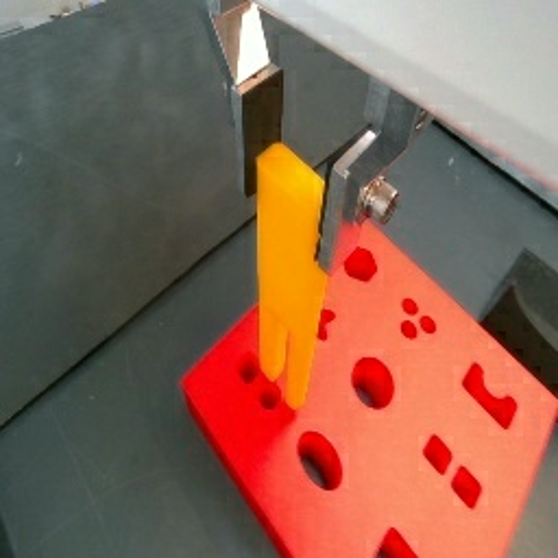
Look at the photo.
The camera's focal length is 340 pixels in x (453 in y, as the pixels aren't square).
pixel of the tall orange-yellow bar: [284, 262]
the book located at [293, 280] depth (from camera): No book in this image
